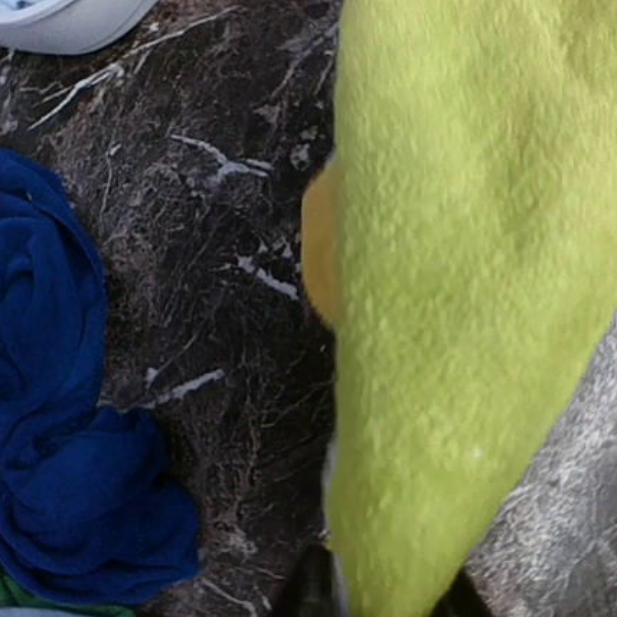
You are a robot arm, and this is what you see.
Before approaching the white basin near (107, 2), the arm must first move 6.4 inches to the left and 6.2 inches up.
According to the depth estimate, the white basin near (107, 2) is 9.3 inches from the camera.
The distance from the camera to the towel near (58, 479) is 7.7 inches.
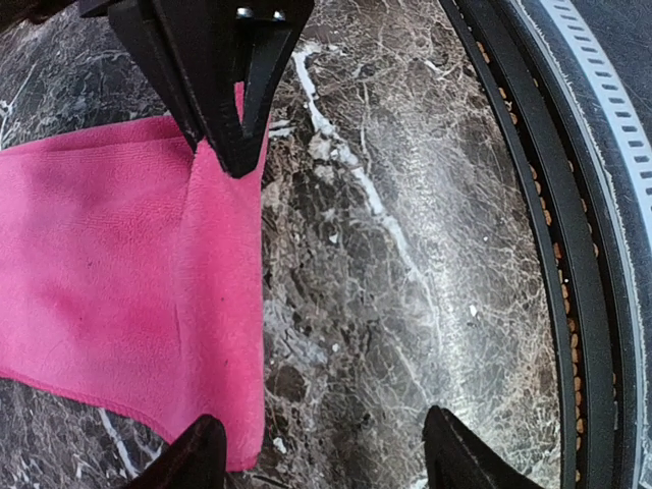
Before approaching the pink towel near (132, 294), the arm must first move 3.4 inches to the left and 0.4 inches up.
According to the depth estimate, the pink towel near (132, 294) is 5.6 inches from the camera.
